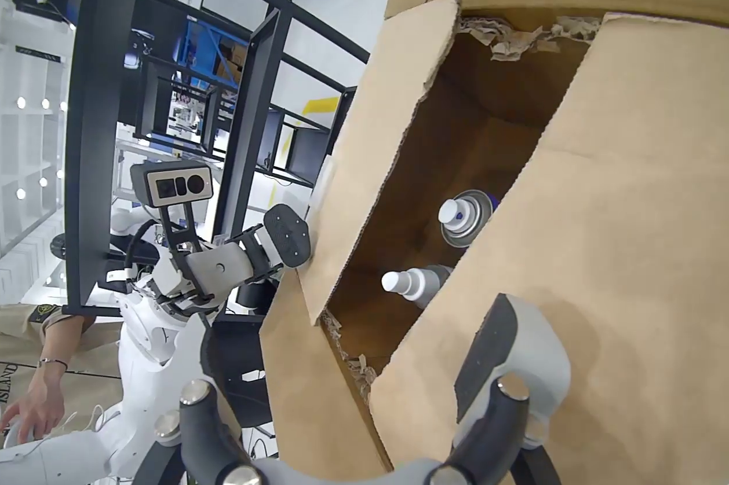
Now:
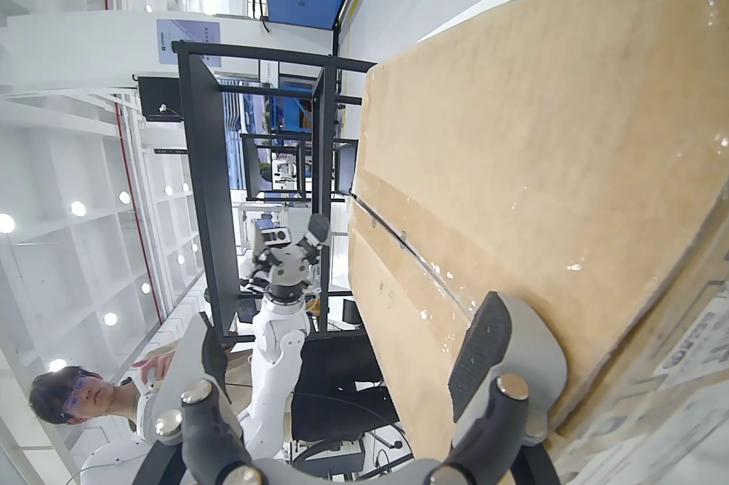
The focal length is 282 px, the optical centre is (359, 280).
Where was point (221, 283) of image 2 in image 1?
[86, 237]
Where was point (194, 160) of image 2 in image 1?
[79, 65]
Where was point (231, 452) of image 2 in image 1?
on the gripper
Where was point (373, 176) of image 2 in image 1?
[370, 153]
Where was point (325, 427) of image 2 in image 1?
hidden
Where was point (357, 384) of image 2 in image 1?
[245, 376]
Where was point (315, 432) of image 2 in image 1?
hidden
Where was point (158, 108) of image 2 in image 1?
out of view
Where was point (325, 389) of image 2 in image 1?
hidden
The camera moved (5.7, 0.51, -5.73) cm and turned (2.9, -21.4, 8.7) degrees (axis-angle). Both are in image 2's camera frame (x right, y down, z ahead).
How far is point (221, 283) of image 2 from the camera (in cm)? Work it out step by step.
In image 1: (86, 237)
Lens distortion: too large to triangulate
Estimated depth ≈ 78.3 cm
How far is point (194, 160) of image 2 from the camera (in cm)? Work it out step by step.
In image 1: (79, 65)
Lens distortion: too large to triangulate
Estimated depth ≈ 63.0 cm
